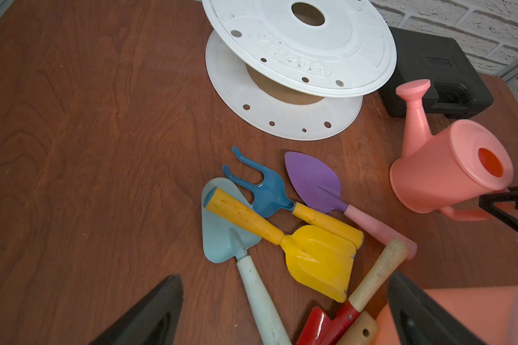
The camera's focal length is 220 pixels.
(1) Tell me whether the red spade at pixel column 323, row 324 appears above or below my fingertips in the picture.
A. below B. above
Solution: A. below
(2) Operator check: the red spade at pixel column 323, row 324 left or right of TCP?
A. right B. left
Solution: A. right
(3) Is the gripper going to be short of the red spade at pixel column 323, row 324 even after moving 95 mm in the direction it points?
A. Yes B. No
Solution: B. No
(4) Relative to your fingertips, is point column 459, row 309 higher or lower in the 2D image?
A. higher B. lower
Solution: B. lower
